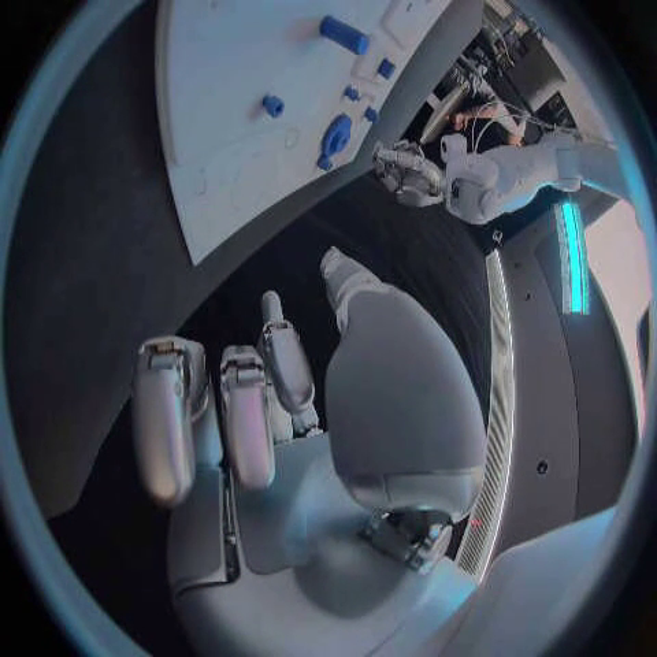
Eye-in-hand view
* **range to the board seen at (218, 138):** 100 millimeters
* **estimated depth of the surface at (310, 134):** 190 millimeters
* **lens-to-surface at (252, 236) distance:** 269 millimeters
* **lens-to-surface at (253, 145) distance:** 137 millimeters
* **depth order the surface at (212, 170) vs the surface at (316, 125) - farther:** The surface at (316, 125)
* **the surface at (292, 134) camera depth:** 167 millimeters
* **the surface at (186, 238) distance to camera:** 145 millimeters
